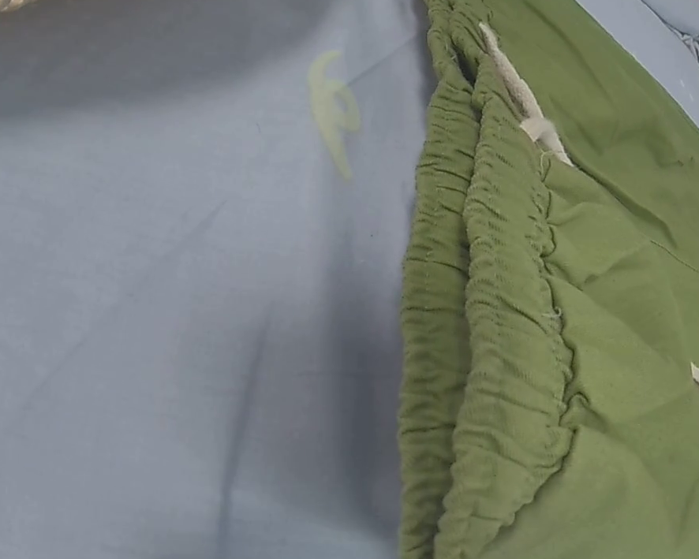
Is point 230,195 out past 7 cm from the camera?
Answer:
yes
